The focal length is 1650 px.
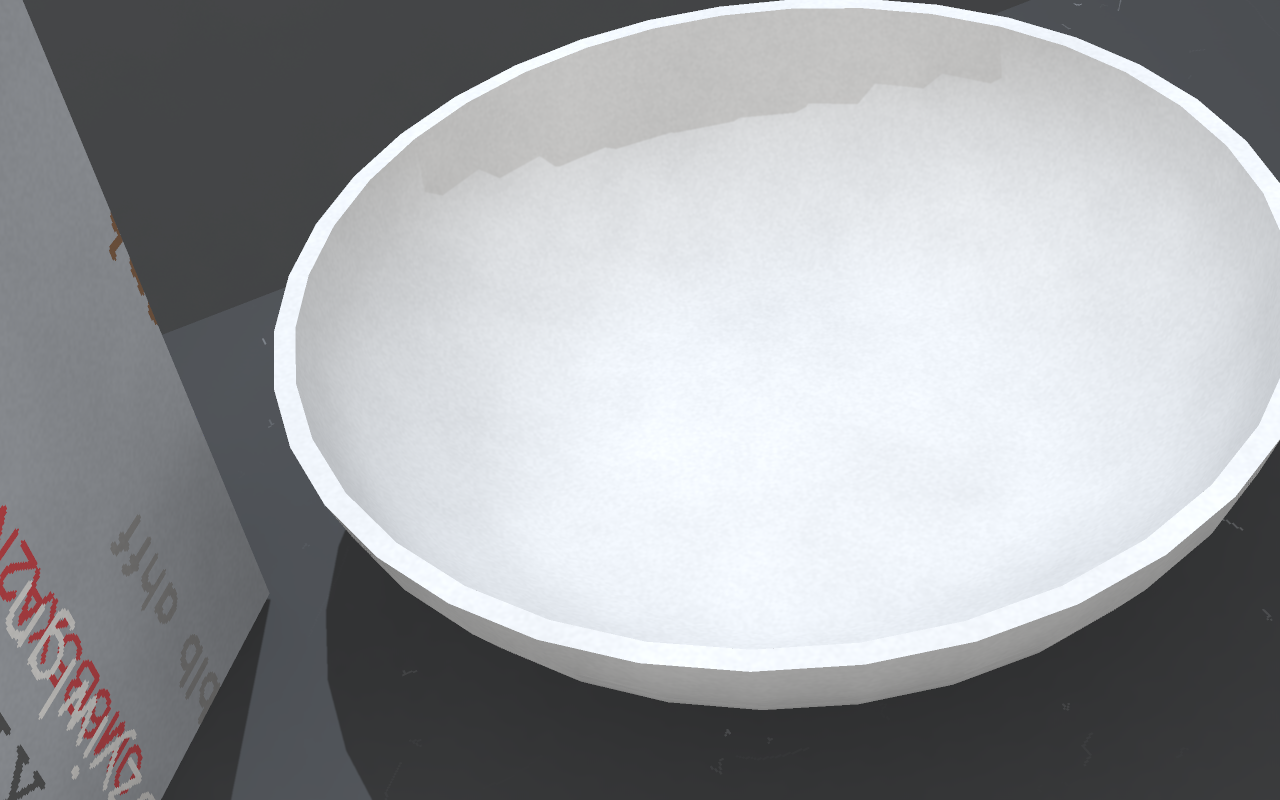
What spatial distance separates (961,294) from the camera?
268mm

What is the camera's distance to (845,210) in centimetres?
28.1

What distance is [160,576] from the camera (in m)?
0.215

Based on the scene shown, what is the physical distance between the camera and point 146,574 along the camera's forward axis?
0.695 ft

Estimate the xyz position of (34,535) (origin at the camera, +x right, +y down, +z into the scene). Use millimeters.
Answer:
(-69, 15, 188)

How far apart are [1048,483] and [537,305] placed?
0.087 metres

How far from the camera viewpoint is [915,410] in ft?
0.828

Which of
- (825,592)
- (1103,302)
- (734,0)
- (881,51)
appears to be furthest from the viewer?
(734,0)

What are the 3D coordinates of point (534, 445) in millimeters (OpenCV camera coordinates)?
(-16, 7, 256)

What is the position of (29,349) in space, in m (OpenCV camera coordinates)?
(-0.068, -0.006, 0.184)

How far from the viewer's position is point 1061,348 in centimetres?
25.4

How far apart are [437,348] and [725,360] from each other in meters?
0.046

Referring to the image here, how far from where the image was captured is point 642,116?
282 millimetres

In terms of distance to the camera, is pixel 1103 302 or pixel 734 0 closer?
pixel 1103 302

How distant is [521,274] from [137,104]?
1.274 feet

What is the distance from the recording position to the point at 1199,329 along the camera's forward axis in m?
0.235

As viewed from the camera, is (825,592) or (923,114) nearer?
(825,592)

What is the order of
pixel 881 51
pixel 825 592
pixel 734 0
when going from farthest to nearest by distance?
pixel 734 0 > pixel 881 51 > pixel 825 592

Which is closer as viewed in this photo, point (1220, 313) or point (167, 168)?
point (1220, 313)

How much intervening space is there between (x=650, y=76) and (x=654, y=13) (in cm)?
42.4

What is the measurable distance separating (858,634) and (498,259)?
3.60 inches

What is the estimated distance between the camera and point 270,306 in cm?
29.7

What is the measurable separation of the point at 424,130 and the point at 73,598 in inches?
3.93
